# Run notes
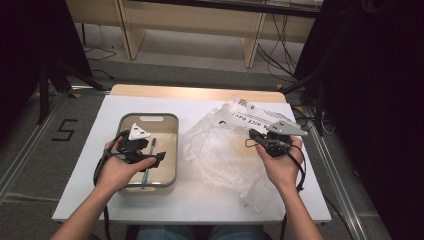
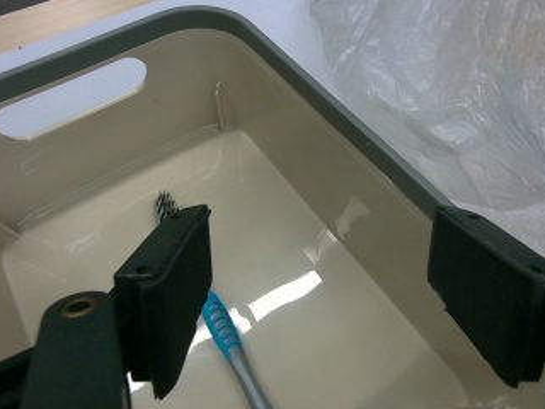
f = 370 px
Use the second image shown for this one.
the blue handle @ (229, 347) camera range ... 18.8 centimetres
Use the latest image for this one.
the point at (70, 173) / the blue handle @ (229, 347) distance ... 14.4 centimetres
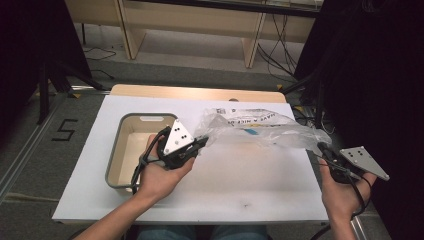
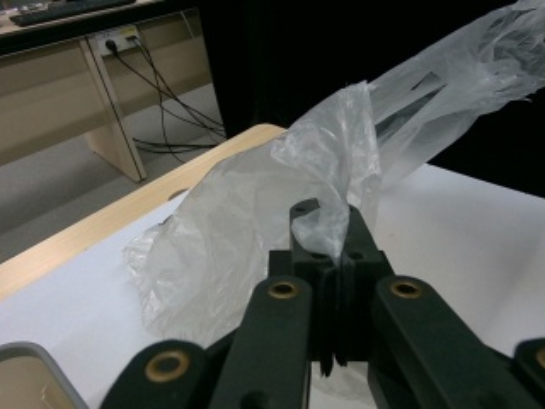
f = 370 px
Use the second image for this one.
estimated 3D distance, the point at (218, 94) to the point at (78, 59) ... 8.3 centimetres
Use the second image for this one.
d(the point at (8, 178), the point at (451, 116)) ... 29.5 centimetres
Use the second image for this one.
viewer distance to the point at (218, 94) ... 24.7 centimetres
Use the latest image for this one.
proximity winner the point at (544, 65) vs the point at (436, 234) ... The point at (544, 65)
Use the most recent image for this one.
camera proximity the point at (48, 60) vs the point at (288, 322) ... The point at (288, 322)
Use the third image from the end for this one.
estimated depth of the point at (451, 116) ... 27.4 centimetres
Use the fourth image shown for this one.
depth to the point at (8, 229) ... 170.6 centimetres
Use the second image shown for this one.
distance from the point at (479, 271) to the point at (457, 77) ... 26.9 centimetres
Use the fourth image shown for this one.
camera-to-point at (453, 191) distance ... 46.5 centimetres
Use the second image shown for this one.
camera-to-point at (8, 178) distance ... 21.2 centimetres
